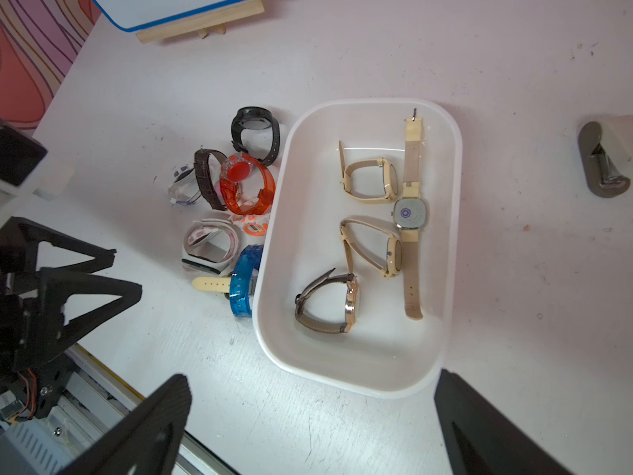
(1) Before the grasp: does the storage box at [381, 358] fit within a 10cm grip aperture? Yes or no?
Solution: no
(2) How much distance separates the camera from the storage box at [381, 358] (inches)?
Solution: 10.2in
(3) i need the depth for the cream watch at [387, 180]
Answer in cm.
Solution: 27.3cm
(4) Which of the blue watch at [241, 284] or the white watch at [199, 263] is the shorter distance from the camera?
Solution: the blue watch
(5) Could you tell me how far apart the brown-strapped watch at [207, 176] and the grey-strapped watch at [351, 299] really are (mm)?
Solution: 206mm
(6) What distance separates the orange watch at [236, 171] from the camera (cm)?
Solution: 32.7cm
